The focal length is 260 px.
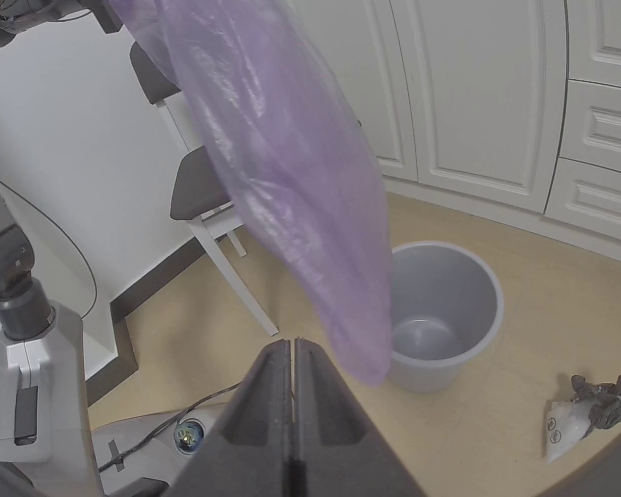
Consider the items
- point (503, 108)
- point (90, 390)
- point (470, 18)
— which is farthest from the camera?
point (90, 390)

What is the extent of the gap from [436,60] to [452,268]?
49.9 cm

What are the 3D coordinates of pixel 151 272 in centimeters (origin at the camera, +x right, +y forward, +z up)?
(-60.9, 90.4, -11.0)

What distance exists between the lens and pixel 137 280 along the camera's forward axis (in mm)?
883

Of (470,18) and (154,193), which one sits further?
(154,193)

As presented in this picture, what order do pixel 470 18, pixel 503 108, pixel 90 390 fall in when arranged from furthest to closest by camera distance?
1. pixel 90 390
2. pixel 503 108
3. pixel 470 18

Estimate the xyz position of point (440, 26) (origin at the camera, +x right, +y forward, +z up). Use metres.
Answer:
(0.317, 0.440, 0.498)

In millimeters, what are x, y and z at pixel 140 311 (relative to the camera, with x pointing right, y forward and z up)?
(-657, 896, -265)

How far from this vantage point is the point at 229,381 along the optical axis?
2.068 feet

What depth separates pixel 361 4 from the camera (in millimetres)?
506

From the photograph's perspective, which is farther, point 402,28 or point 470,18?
point 402,28

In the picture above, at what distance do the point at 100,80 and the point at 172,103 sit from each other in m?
0.259

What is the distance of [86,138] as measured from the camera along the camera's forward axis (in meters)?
0.599

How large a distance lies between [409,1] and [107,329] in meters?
1.265

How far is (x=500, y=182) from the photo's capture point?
0.629m

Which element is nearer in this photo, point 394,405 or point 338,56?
point 394,405

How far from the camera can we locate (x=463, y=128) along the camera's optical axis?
1.956 ft

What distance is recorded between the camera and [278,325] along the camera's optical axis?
2.349ft

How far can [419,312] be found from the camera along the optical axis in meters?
0.577

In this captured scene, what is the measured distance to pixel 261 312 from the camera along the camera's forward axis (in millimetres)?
623

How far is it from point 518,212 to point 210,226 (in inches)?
32.07

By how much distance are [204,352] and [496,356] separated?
74.1cm

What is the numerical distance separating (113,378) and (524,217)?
1319 mm
